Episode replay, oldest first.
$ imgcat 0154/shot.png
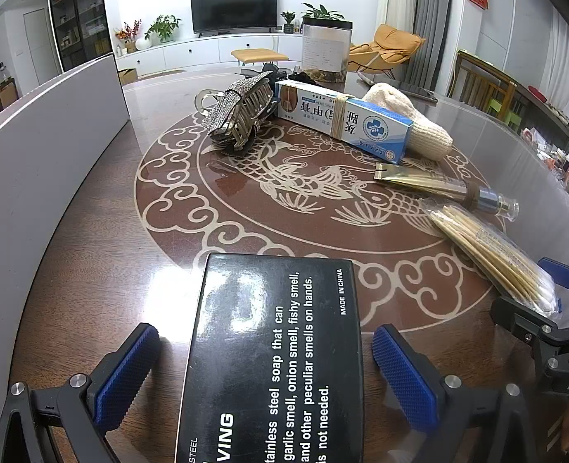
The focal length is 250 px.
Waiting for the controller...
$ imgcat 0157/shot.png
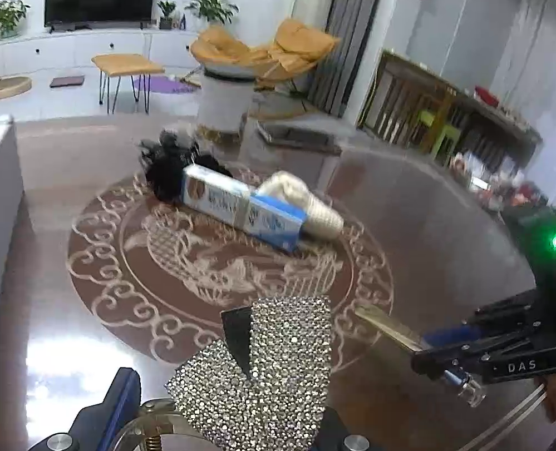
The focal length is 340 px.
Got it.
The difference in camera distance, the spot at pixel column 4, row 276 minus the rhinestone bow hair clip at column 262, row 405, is 0.154 metres.
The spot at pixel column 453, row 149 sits 2.183 metres from the camera.
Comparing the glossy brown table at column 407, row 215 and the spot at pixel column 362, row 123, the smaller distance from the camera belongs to the glossy brown table at column 407, row 215.
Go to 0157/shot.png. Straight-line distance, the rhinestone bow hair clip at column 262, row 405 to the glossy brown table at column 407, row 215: 0.532 metres.
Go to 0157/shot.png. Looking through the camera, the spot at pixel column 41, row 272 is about 0.256 metres away.
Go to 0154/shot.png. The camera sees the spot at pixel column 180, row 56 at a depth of 2.108 metres.
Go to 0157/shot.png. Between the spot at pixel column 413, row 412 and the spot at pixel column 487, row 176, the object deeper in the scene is the spot at pixel column 487, row 176.
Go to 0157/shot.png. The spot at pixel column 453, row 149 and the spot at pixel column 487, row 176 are 1.288 metres apart.
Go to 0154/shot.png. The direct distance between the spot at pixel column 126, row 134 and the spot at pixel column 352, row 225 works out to 0.269 metres.
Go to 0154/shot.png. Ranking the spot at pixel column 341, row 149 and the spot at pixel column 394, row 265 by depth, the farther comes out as the spot at pixel column 341, row 149.
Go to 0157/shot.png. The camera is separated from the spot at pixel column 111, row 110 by 1.824 metres.
